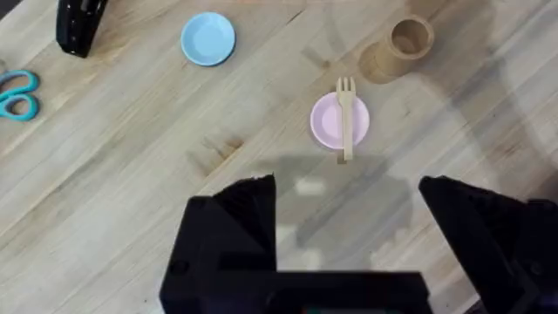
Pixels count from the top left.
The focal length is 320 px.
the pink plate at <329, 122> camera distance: 17.3 in
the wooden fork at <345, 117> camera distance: 16.9 in
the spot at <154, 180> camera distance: 17.9 in
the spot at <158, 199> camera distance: 17.8 in
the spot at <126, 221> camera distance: 17.8 in
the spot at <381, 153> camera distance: 17.1 in
